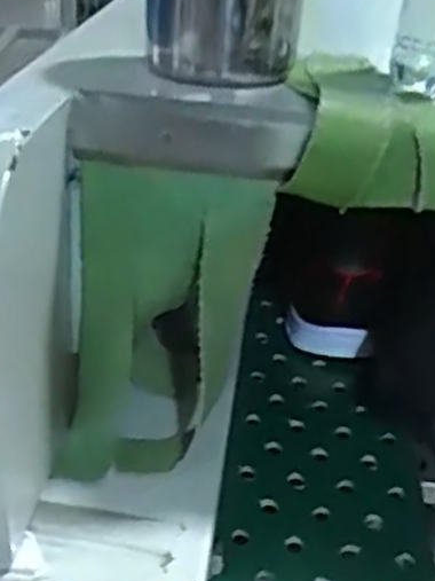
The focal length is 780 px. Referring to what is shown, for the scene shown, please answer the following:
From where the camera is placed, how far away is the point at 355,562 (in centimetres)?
47.6

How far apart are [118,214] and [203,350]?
0.089m

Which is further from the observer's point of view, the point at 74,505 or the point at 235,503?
the point at 235,503

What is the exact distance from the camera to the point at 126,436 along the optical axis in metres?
0.493

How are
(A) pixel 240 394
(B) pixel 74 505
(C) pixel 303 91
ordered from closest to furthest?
(B) pixel 74 505 → (C) pixel 303 91 → (A) pixel 240 394

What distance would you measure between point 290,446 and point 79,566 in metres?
0.235

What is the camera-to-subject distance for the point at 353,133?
39.2 cm

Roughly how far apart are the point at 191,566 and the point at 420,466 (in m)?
0.245

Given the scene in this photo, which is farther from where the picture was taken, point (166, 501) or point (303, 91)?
point (303, 91)

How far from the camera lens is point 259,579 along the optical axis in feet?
1.497

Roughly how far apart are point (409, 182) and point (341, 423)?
260 millimetres

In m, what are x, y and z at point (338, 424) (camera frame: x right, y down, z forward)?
(0.094, 0.106, 0.610)

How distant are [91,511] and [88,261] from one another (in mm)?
145

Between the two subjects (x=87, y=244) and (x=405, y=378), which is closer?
(x=87, y=244)

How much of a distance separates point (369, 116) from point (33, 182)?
160 millimetres

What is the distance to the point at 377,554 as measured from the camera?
48.5 cm

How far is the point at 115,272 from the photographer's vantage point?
18.07 inches

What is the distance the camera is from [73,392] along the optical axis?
0.496 meters

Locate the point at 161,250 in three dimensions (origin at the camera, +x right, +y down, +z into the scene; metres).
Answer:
(-0.032, -0.021, 0.447)

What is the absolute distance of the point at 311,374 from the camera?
2.250 ft

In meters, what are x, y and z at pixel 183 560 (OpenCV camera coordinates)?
(-0.017, 0.144, 0.398)

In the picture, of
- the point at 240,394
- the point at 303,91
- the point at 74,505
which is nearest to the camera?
the point at 74,505

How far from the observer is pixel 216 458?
1.511 ft
